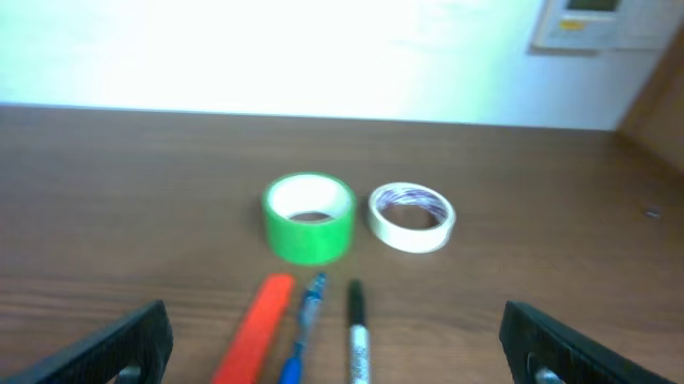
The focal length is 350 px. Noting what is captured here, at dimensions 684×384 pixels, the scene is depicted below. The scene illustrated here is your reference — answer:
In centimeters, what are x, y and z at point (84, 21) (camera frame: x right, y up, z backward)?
(-38.7, 25.9, -52.4)

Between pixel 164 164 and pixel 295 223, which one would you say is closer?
pixel 295 223

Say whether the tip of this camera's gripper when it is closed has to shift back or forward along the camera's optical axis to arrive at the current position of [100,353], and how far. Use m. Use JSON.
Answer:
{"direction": "back", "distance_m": 0.027}

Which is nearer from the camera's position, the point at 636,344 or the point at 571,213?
the point at 636,344

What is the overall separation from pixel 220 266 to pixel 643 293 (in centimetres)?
41.1

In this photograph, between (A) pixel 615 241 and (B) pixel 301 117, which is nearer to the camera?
(A) pixel 615 241

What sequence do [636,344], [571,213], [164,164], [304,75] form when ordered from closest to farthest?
1. [636,344]
2. [571,213]
3. [164,164]
4. [304,75]

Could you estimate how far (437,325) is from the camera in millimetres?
292

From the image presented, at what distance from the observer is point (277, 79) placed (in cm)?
58.4

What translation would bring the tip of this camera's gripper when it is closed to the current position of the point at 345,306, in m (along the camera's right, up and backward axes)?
(0.006, -0.066, -0.208)

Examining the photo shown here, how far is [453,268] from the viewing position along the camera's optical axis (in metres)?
0.347

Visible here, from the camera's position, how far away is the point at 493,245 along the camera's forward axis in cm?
37.6

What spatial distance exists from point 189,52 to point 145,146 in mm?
171

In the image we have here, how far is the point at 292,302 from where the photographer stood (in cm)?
30.3

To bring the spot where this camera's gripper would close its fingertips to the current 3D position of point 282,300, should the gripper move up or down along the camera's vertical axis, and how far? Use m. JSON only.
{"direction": "down", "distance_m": 0.059}

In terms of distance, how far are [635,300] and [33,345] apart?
0.516 m

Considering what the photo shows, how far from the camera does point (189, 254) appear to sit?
0.342 m

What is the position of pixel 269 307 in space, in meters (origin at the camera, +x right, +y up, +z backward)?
(-0.058, -0.098, -0.289)

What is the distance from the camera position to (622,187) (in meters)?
0.490

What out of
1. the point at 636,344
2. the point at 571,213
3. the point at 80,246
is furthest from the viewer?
the point at 571,213

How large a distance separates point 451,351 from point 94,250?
0.343 meters

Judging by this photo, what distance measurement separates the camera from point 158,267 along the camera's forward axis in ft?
1.072

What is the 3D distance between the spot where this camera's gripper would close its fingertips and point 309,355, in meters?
0.195

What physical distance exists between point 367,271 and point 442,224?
0.094 meters

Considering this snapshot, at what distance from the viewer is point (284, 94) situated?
0.601 m

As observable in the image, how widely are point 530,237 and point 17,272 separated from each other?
51.6 cm

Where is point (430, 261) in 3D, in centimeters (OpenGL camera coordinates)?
(9.3, -7.2, -35.2)
